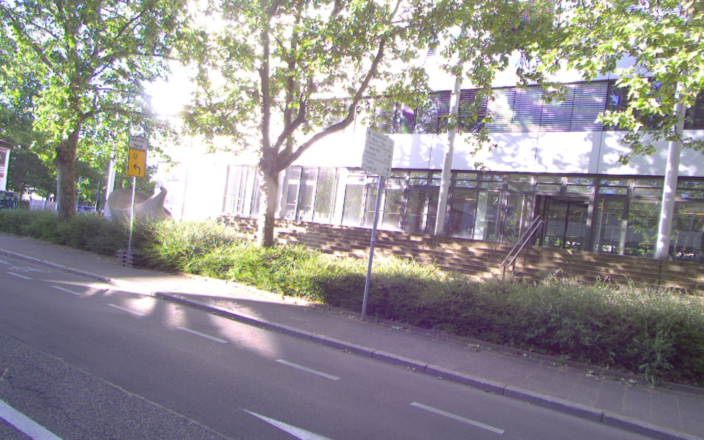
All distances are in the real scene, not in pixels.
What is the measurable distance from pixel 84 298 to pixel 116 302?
1.73 ft

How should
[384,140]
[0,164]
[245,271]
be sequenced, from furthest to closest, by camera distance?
[0,164] > [245,271] > [384,140]

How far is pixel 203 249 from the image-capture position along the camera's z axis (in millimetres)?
12634

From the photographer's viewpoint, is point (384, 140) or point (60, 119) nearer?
point (384, 140)

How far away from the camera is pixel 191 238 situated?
12.9 m

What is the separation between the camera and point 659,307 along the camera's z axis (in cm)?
682

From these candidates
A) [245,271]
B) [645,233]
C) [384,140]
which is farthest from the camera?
[645,233]

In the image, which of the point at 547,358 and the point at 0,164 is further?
the point at 0,164

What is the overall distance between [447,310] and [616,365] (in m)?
2.81

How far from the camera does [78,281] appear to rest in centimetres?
1046

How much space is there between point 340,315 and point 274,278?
6.85 feet

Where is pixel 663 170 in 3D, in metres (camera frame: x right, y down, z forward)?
(11.88, -1.82, 17.70)

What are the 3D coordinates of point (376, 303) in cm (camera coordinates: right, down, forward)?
(49, 161, 929)

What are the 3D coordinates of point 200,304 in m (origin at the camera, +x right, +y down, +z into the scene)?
(-2.95, 1.58, 9.20)

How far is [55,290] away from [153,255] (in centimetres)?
400

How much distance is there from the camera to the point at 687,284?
494 inches

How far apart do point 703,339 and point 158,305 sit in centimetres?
892

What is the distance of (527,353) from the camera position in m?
7.58

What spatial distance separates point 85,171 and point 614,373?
5412 centimetres

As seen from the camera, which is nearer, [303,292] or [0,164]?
[303,292]

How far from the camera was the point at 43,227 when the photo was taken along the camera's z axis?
16.9 m

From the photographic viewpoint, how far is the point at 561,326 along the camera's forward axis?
736cm

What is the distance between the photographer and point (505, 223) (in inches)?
832
